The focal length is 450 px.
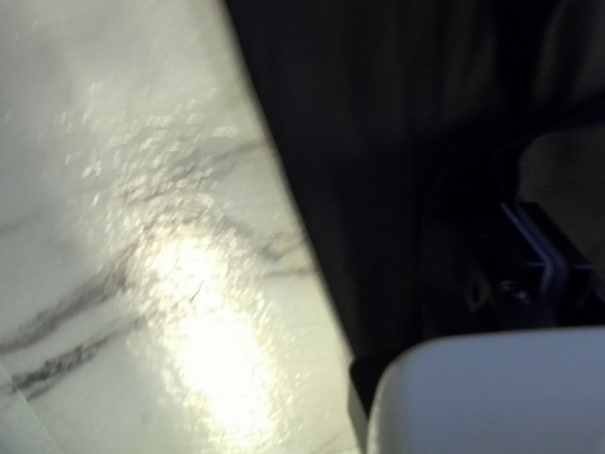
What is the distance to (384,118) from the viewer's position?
0.185 metres

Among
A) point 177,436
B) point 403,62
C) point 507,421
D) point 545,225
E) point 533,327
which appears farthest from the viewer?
point 177,436

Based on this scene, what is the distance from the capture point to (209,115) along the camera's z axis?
0.598 feet

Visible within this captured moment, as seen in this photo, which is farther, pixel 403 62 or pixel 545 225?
pixel 403 62

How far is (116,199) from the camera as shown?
189 mm

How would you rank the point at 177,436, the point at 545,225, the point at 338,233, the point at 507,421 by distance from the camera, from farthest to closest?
the point at 177,436
the point at 338,233
the point at 545,225
the point at 507,421

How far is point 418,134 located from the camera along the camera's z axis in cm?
18.8

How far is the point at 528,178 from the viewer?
190 millimetres

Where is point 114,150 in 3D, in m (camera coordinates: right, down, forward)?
(-0.073, -0.030, 0.183)

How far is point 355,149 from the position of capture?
0.617ft

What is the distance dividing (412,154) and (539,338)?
0.121 meters

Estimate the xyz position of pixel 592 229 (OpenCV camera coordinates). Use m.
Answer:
(0.130, 0.001, 0.203)

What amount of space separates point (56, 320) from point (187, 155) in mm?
94

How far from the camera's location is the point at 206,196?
0.192 metres

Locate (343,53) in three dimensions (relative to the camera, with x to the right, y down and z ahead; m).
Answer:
(0.015, -0.065, 0.176)

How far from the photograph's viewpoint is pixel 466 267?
146 millimetres

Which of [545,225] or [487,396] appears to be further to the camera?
[545,225]

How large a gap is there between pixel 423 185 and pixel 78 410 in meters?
0.190

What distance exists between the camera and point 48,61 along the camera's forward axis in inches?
6.75

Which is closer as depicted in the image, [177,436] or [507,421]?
[507,421]

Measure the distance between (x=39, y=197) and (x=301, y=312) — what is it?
118 millimetres

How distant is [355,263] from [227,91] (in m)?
0.089

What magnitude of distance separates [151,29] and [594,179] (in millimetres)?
189
